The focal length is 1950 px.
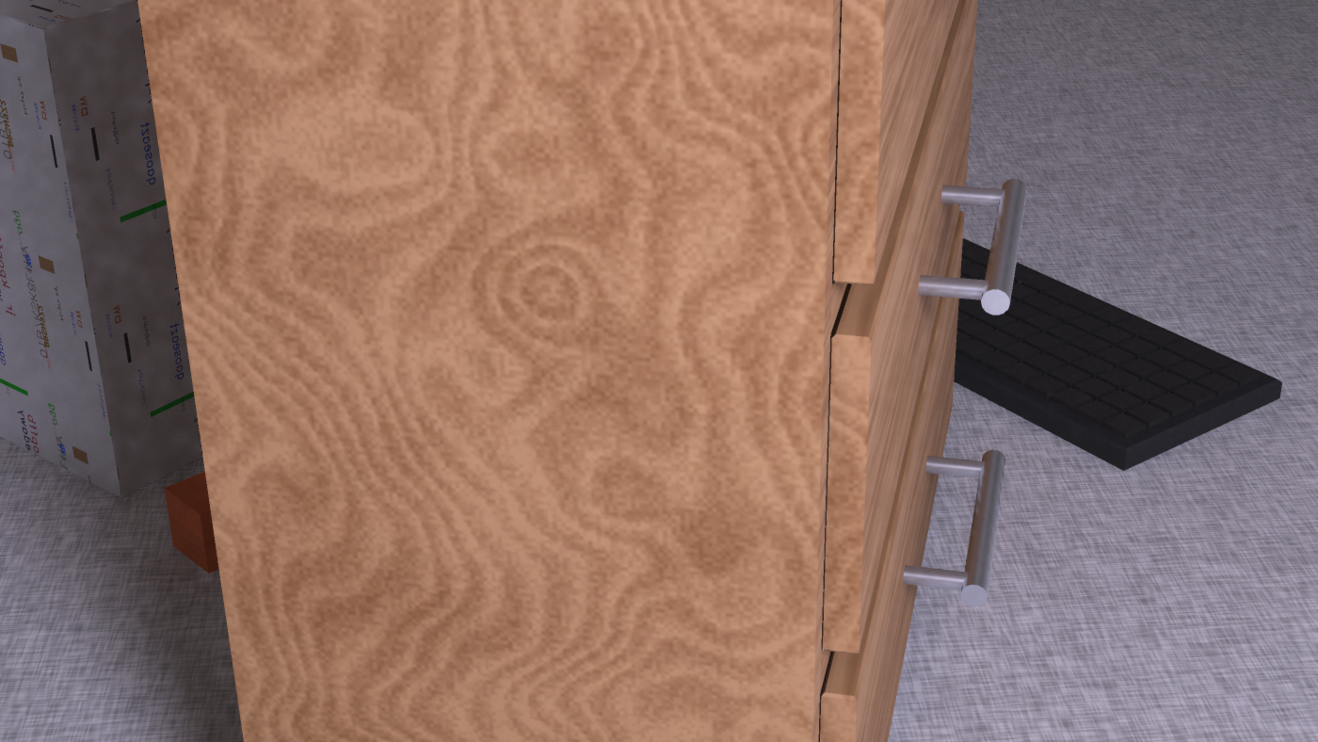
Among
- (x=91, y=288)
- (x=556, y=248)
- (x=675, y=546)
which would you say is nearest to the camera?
(x=556, y=248)

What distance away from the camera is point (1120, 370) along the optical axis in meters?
1.103

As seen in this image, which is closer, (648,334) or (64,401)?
(648,334)

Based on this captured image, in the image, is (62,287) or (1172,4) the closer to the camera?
(62,287)

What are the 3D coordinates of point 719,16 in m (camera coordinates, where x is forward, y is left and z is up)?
(0.531, -0.017, 0.097)

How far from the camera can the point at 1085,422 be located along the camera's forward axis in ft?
3.469

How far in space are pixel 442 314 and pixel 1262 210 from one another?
0.898 metres

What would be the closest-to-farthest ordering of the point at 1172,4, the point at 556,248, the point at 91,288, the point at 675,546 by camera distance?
1. the point at 556,248
2. the point at 675,546
3. the point at 91,288
4. the point at 1172,4

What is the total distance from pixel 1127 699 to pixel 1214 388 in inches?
10.89

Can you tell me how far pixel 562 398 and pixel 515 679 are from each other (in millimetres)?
111

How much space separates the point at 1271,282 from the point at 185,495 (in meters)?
0.694

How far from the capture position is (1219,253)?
1283 millimetres

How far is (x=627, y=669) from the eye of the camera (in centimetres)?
64.1

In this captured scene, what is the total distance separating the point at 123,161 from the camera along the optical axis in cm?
96.6

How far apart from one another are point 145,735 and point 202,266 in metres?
0.323

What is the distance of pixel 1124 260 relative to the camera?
127.6 centimetres

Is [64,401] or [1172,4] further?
[1172,4]

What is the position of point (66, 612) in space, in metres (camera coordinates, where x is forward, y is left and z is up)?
(0.936, 0.285, -0.116)

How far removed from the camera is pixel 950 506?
1010 millimetres

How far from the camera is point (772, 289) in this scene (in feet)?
1.854

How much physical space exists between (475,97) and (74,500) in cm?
55.5

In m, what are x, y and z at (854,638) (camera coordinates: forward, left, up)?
(0.641, -0.064, -0.088)

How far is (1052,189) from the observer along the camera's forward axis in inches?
54.47
